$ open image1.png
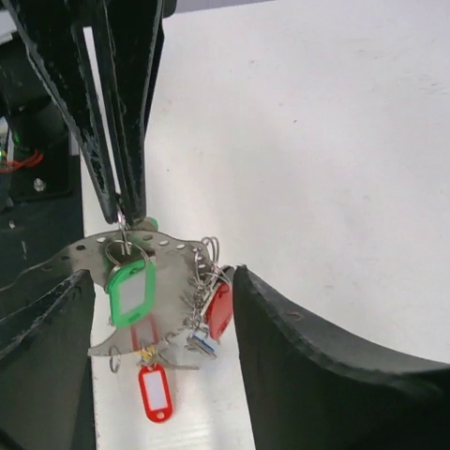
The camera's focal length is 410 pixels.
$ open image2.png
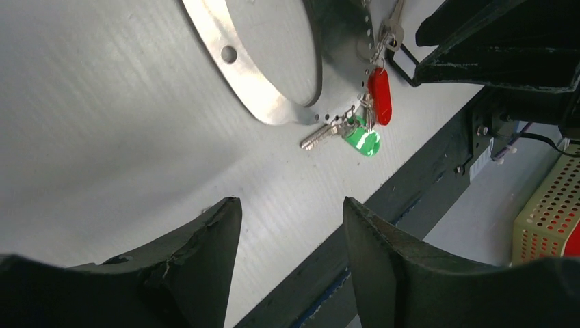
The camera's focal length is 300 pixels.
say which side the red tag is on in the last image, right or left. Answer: Right
